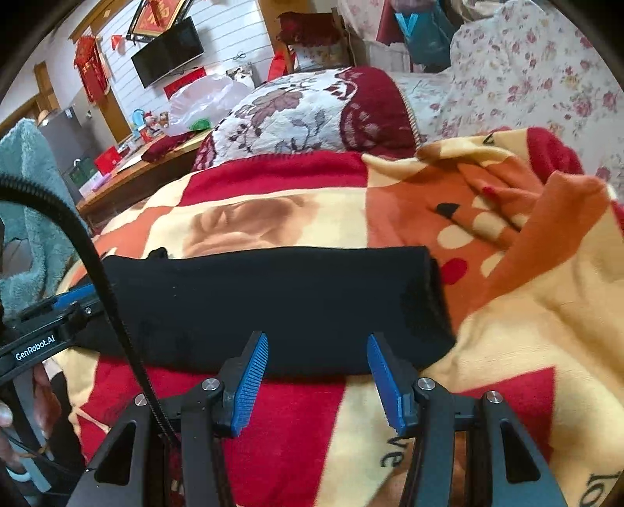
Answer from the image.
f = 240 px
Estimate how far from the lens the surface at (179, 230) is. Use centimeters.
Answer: About 30.1 centimeters.
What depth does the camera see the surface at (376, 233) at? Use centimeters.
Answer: Around 24.9 centimeters.
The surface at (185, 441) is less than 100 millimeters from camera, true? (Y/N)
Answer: Y
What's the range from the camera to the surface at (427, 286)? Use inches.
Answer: Maybe 7.4 inches.
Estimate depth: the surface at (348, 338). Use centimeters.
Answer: That's 17.6 centimeters.
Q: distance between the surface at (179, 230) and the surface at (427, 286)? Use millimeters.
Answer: The distance is about 318 millimeters.
